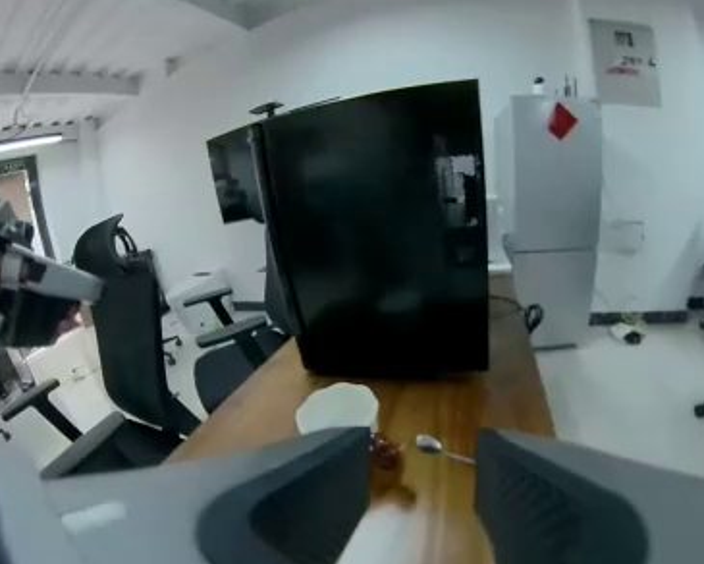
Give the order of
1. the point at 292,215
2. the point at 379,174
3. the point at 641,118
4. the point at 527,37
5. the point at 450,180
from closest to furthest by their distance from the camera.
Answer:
the point at 450,180
the point at 379,174
the point at 292,215
the point at 641,118
the point at 527,37

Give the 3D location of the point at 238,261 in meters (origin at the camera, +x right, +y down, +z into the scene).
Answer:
(-1.129, -0.201, 2.893)

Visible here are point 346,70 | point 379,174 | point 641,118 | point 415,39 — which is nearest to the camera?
point 379,174

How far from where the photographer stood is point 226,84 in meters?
2.356

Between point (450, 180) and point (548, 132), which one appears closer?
point (450, 180)

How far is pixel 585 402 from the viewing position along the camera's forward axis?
3.483 feet

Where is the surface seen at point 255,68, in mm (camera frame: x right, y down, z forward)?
(-896, -1796, 2208)

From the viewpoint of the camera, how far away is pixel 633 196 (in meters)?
1.267

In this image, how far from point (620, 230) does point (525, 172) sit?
88.2 cm

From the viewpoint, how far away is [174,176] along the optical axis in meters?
2.896

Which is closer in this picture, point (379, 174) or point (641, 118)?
point (379, 174)

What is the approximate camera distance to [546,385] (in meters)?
1.262

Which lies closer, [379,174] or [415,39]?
[379,174]

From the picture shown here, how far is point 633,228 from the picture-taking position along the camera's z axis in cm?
132.0

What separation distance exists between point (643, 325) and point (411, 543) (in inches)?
87.60

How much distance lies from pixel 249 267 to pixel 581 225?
2.756m

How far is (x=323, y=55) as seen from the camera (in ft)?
6.416

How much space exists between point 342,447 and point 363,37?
2512 mm

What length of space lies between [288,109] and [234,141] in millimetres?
500

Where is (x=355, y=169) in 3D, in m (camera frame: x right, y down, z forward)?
(0.002, -0.167, 0.421)

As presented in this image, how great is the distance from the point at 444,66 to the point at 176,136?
8.690 ft

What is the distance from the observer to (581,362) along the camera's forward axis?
1.327m

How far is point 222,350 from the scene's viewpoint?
4.538 feet
